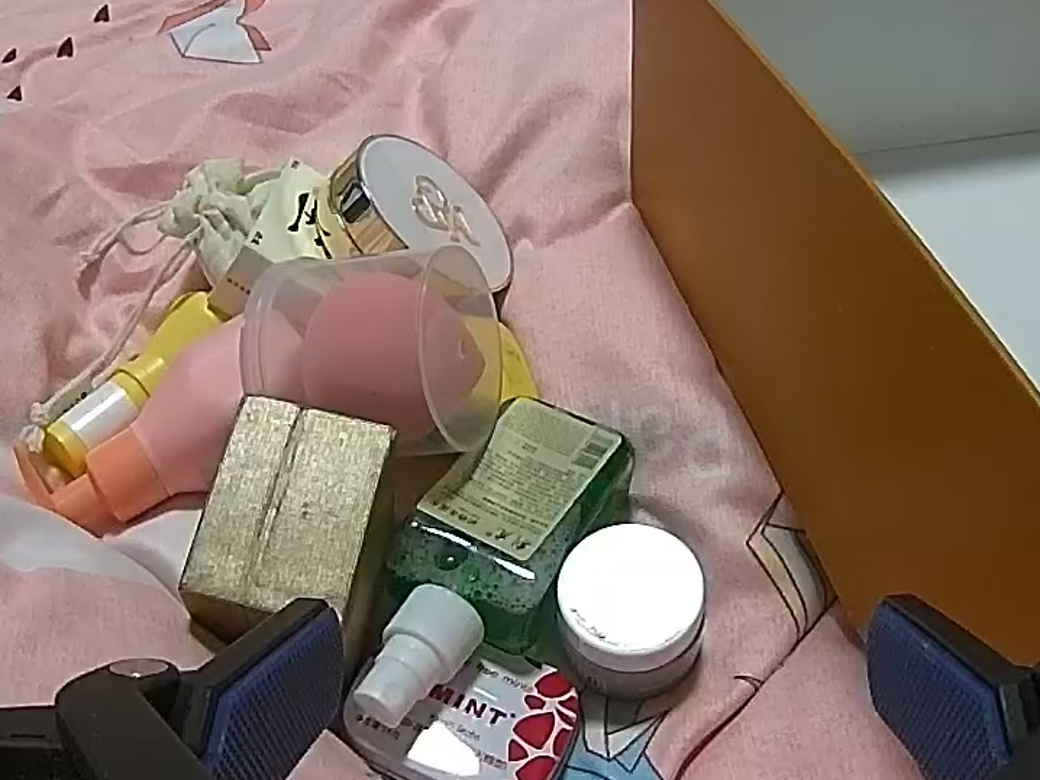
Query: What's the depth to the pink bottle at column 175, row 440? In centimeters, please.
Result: 31.6 cm.
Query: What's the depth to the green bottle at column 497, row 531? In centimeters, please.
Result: 28.7 cm.
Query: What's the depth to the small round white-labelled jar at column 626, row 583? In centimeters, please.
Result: 27.8 cm.
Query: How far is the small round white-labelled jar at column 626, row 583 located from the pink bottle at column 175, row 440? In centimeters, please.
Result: 14.7 cm.
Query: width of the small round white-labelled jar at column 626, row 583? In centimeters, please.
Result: 3.7 cm.
